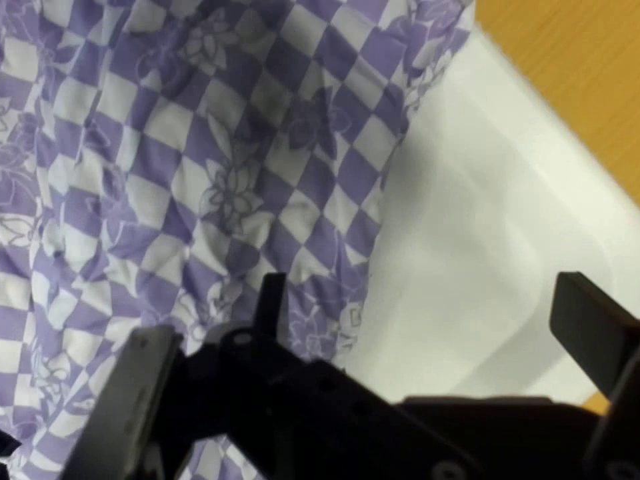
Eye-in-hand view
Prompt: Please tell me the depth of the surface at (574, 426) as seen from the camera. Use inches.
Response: 3.4

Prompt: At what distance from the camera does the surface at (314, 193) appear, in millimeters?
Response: 195

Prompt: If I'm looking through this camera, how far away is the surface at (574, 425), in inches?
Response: 3.4

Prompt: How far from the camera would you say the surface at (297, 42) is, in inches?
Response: 7.4

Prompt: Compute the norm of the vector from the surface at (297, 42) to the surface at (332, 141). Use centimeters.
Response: 4.0

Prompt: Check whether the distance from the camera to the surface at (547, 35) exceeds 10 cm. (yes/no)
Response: yes

